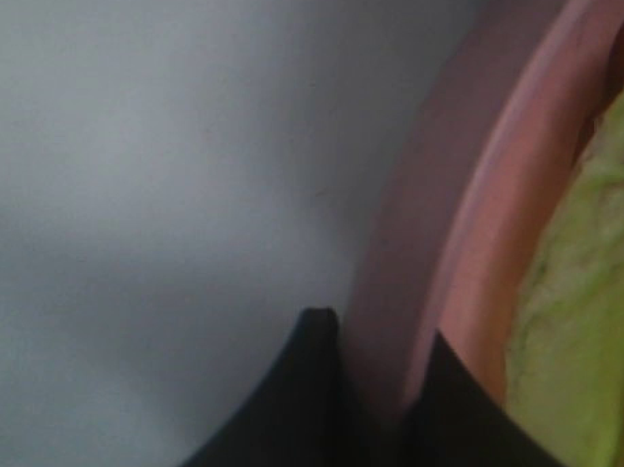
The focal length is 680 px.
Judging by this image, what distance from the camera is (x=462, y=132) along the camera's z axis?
0.284 ft

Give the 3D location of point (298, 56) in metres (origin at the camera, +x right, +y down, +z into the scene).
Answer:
(-0.004, -0.056, 0.211)

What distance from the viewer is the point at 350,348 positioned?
97mm

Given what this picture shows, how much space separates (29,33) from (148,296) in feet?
0.29

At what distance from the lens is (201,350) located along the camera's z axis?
241 mm

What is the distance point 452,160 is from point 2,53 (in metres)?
0.14

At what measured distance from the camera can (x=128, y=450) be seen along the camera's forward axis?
0.802 feet

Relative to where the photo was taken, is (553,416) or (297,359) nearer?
(297,359)

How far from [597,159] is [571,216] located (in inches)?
0.46

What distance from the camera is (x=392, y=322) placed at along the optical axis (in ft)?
0.29

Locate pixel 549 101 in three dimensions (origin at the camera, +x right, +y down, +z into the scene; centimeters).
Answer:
(4.6, -2.5, 12.7)

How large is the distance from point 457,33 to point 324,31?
0.164 ft

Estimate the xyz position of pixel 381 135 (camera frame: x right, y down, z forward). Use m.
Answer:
(0.024, -0.034, 0.233)

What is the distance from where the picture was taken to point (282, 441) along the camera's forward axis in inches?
3.08

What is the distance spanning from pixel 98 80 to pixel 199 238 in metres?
0.06

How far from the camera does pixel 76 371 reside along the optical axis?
0.738ft

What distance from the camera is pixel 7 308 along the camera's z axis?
20.8 cm

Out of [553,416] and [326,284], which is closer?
[553,416]

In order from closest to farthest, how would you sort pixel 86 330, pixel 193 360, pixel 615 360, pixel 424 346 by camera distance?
pixel 424 346, pixel 615 360, pixel 86 330, pixel 193 360

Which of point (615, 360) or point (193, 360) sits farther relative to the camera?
point (193, 360)

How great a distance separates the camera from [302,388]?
90 millimetres

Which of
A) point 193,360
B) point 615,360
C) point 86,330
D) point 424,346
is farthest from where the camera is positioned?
point 193,360
